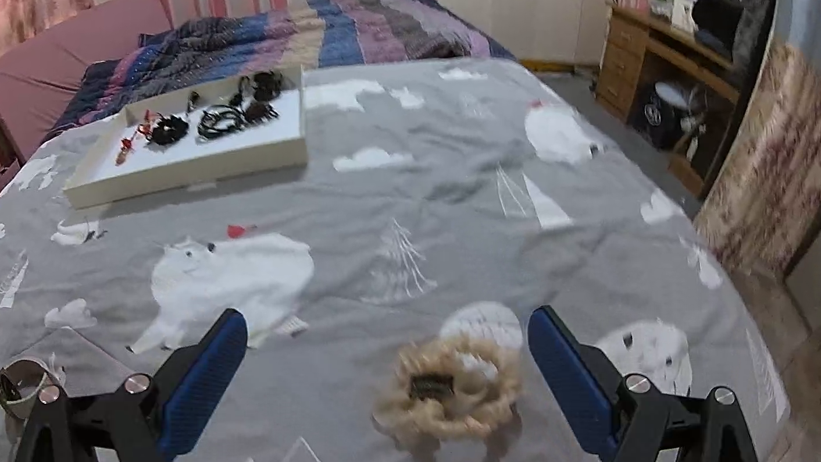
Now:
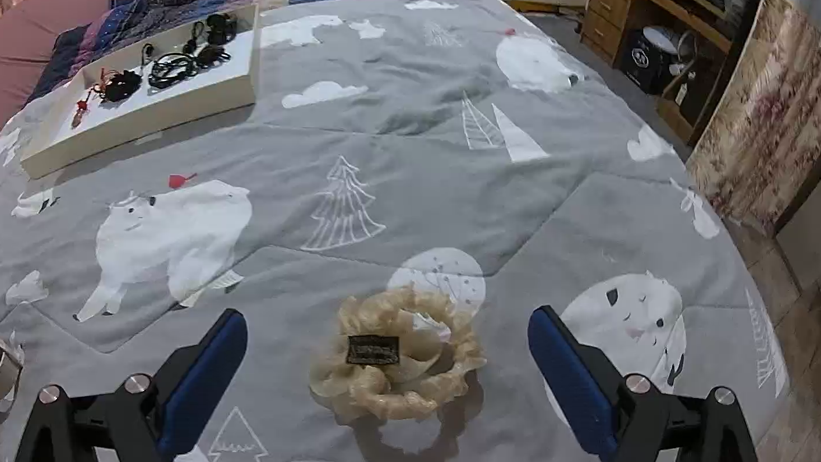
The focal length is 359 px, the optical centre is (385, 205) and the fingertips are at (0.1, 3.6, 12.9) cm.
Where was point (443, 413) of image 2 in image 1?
[489, 440]
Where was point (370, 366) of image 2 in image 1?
[429, 399]
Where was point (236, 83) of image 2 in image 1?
[291, 144]
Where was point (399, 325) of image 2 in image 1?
[454, 365]
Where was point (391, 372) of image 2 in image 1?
[446, 403]
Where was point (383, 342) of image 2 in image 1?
[440, 379]
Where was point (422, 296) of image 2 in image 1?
[474, 341]
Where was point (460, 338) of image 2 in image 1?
[505, 375]
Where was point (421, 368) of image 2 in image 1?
[471, 401]
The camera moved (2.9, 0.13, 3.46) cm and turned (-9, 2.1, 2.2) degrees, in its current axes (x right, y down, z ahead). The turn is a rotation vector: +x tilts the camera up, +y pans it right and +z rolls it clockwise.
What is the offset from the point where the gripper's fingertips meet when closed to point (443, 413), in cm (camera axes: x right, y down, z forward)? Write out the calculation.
Same point in image 1: (489, 440)
Lens distortion: too large to triangulate
Depth: about 15.5 cm
Right of the camera: about 2.9 cm
Down from the camera: about 10.3 cm
From the fingertips = (right, down, depth) - fingertips = (2.9, 10.3, 15.5) - (0.1, 3.6, 12.9) = (2.8, 6.7, 2.6) cm
If I closed now, would that point be between the fingertips? no
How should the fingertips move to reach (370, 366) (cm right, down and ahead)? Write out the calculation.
Same point in image 1: (429, 399)
Lens distortion: too large to triangulate
Depth: about 15.7 cm
Right of the camera: about -0.7 cm
Down from the camera: about 7.6 cm
From the fingertips = (right, down, depth) - fingertips = (-0.7, 7.6, 15.7) - (0.1, 3.6, 12.9) = (-0.8, 4.0, 2.8) cm
If I closed now, would that point be between the fingertips? no
